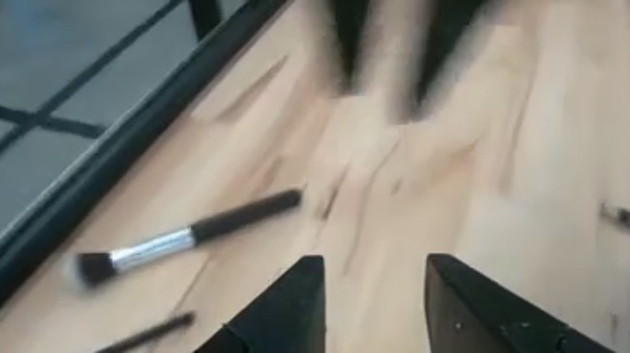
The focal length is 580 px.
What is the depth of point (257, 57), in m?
0.497
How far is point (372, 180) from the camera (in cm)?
36.6
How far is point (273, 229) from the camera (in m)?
0.343
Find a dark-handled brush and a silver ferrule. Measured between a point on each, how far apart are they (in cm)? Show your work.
Dark-handled brush: pixel (99, 266), depth ≈ 31.9 cm
Silver ferrule: pixel (177, 239), depth ≈ 33.8 cm
Difference across the image ≈ 4.1 cm
Depth difference = 33.8 − 31.9 = 1.9 cm
Straight-line distance = √(difference across the image² + depth difference²) = √(4.1² + 1.9²) = 4.5 cm
